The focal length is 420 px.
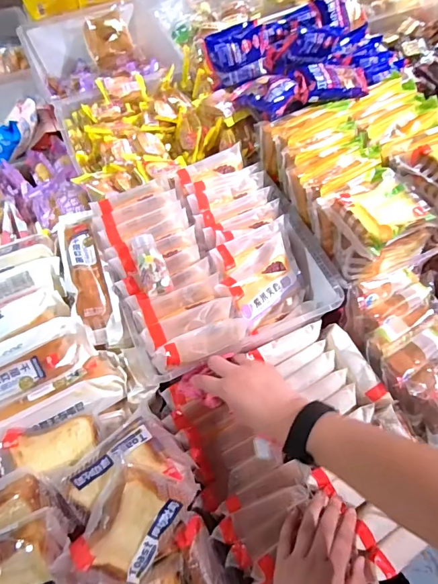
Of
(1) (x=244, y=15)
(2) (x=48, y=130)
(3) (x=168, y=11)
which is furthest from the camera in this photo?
(3) (x=168, y=11)

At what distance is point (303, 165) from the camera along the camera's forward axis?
0.650 metres

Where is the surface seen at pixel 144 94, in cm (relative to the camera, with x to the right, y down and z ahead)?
(-14.4, -38.3, 81.3)

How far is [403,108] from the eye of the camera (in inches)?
26.74

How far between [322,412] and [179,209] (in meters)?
0.365

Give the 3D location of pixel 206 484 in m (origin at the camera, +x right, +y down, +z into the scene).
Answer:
(-0.016, 0.250, 0.543)

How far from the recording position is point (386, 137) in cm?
65.9

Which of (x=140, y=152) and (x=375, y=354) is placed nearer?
(x=375, y=354)

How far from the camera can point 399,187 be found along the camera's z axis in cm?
57.6

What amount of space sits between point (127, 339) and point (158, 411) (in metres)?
0.120

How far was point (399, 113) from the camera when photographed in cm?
67.2

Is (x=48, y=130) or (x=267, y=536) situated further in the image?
(x=48, y=130)

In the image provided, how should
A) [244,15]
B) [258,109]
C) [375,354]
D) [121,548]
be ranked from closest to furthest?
[121,548] → [375,354] → [258,109] → [244,15]

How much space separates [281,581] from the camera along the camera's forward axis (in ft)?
1.536

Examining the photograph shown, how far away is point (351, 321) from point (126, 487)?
14.77 inches

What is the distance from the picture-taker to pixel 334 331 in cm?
60.6

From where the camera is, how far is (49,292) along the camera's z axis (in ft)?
1.949

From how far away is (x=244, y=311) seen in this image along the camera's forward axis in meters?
0.599

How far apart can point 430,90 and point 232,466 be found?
69.5 cm

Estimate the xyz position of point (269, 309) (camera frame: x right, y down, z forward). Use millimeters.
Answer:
(75, 26, 629)

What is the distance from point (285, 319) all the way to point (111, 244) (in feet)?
0.926

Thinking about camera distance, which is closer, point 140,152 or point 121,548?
point 121,548

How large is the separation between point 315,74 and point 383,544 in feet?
2.218
